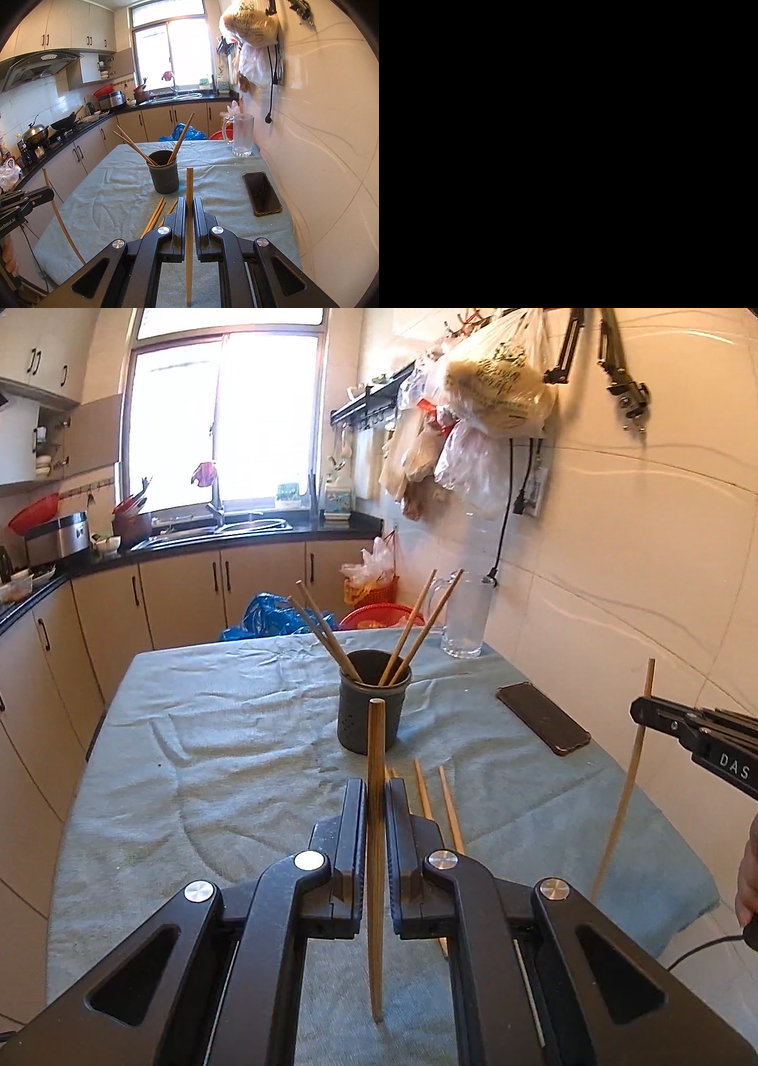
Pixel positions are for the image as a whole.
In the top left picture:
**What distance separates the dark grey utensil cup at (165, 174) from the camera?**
The camera is separated from the dark grey utensil cup at (165, 174) by 36.6 cm.

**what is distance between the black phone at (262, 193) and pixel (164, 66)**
In the real scene, the black phone at (262, 193) and pixel (164, 66) are separated by 211.2 cm, point to point.

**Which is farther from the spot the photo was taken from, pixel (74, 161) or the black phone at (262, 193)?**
Between pixel (74, 161) and the black phone at (262, 193), the greater distance from the camera belongs to pixel (74, 161).

